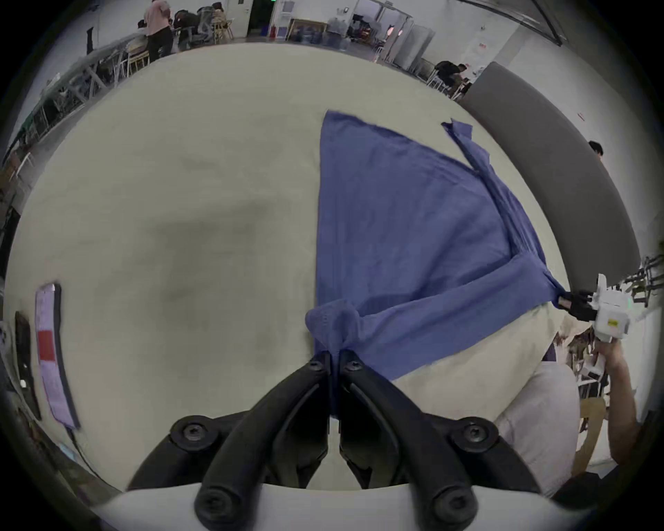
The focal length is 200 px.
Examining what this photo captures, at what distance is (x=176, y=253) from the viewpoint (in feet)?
0.411

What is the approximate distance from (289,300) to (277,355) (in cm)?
4.1

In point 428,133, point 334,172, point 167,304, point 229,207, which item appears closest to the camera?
point 167,304

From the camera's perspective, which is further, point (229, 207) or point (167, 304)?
point (229, 207)

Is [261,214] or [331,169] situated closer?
[261,214]

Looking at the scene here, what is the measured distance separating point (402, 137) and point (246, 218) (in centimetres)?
29.4

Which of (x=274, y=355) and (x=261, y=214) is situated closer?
(x=274, y=355)

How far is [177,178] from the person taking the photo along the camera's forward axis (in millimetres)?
147

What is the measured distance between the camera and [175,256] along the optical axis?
12.4 centimetres

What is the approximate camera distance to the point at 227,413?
101mm

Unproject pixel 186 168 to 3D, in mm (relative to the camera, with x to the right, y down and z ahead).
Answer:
(-153, -103, 154)

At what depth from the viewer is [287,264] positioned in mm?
150

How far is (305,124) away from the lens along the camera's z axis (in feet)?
0.742

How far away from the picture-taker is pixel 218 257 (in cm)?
13.5

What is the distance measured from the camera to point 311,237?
6.39 inches

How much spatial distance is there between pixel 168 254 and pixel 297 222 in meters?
0.114

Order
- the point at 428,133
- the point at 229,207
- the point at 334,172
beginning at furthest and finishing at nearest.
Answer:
the point at 428,133
the point at 334,172
the point at 229,207

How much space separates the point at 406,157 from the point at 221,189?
0.256 m

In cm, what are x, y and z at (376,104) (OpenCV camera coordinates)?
(9.8, -35.7, 33.1)

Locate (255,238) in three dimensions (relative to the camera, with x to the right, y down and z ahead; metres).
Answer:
(-0.062, -0.023, 0.149)

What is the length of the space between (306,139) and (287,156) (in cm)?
4.6

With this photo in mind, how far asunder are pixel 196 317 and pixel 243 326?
37 millimetres

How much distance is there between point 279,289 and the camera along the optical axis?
14.2 cm
